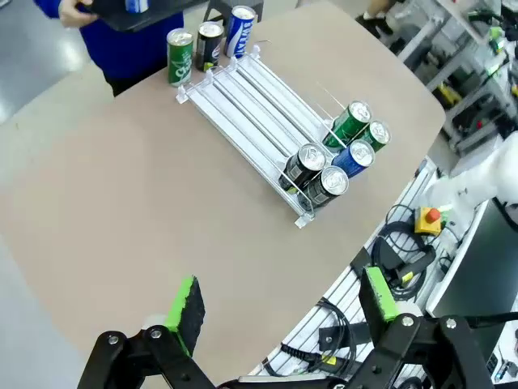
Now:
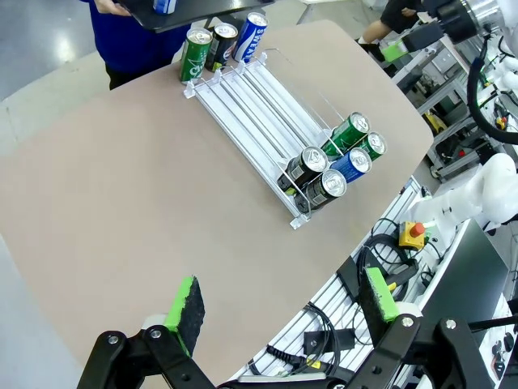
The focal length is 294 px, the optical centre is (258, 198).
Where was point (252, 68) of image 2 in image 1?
[246, 63]
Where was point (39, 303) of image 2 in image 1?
[53, 321]
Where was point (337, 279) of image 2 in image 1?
[351, 272]
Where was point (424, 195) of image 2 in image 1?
[440, 176]
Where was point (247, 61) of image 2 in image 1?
[239, 56]
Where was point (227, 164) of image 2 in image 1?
[225, 167]
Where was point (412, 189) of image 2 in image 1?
[427, 170]
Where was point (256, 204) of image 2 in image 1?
[258, 206]
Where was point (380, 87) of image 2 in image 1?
[384, 68]
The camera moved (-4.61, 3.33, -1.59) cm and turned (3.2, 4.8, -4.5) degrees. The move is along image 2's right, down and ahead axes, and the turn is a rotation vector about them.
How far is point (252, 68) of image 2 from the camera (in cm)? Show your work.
Match in image 1: (246, 63)
Lens distortion: too large to triangulate
Estimated depth ≈ 69.0 cm
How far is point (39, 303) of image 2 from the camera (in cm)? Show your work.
Match in image 1: (53, 321)
Lens distortion: too large to triangulate
Estimated depth ≈ 37.5 cm
